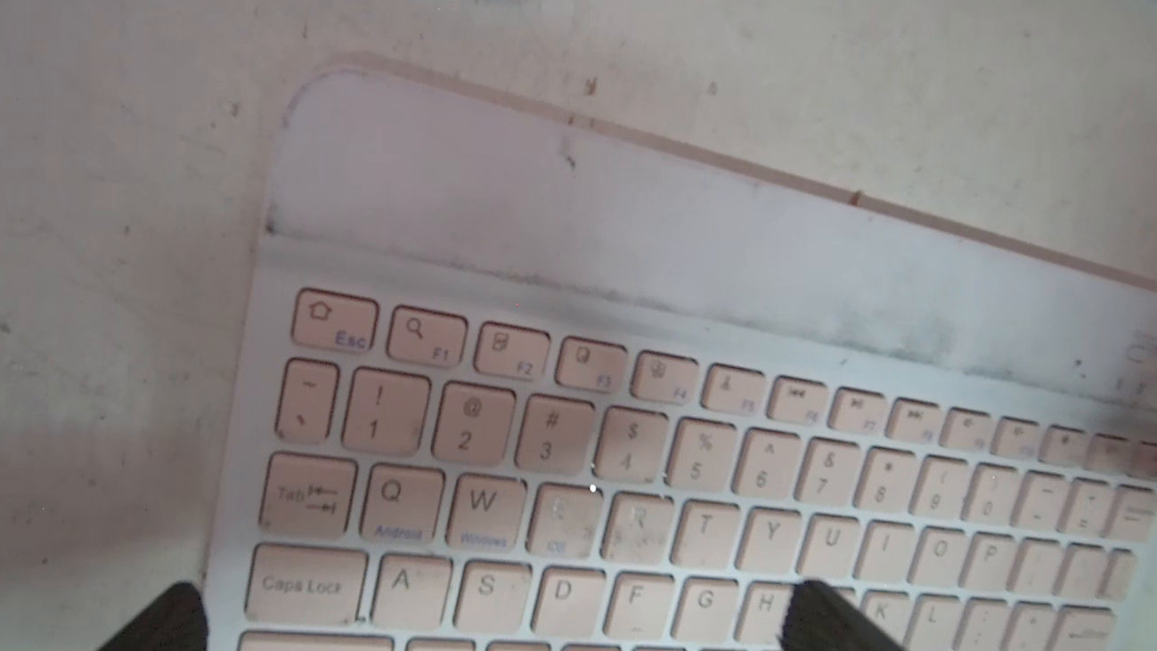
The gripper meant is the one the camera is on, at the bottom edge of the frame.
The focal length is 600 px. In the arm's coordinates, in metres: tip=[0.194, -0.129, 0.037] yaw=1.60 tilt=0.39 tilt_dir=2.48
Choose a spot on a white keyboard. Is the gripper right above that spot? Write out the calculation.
White keyboard: at (623, 387)
Going straight down, the gripper lands at: (460, 529)
Gap right in the picture: about 0.035 m
Gap up in the picture: about 0.025 m
Picture right, in the arm's axes = (cos(yaw), sin(yaw)) = (cos(1.60), sin(1.60)) = (-0.029, 1.000)
Picture up, in the arm's axes = (-sin(yaw), cos(yaw)) = (-1.000, -0.029)
Move = gap right * picture right + gap up * picture up = 0.035 * (-0.029, 1.000) + 0.025 * (-1.000, -0.029) = (-0.026, 0.034) m
Target = tip + move = (0.194, -0.129) + (-0.026, 0.034) = (0.168, -0.095) m
Distance to move = sqrt((-0.026)^2 + 0.034^2) = 0.043 m
Lined up (within 0.02 m)? 0.043 >= 0.02, so no
